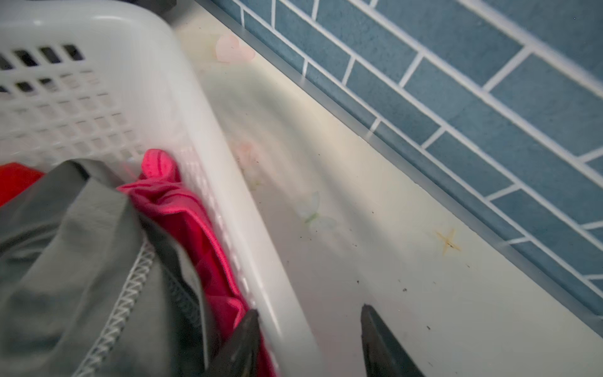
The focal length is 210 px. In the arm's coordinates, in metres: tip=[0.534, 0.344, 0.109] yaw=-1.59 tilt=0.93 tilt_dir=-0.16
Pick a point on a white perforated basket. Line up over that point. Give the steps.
White perforated basket: pixel (101, 93)
Going straight down, the gripper lands at: (303, 317)
Gap right in the image ~ -0.130 m
Gap up in the image ~ 0.120 m
Image right, in the arm's axes = (cos(yaw), sin(yaw)) = (cos(-1.59), sin(-1.59)) = (-0.019, -1.000)
Image up, in the arm's axes = (-sin(yaw), cos(yaw)) = (1.000, -0.019)
Move = gap right * image right + gap up * image up = -0.130 * (-0.019, -1.000) + 0.120 * (1.000, -0.019) = (0.122, 0.128) m
Goal = tip + move = (0.534, 0.344) + (0.122, 0.128) = (0.656, 0.472) m
Distance to move = sqrt(0.122**2 + 0.128**2) = 0.177 m
Lined up before moving (within 0.02 m)? 0.177 >= 0.02, so no
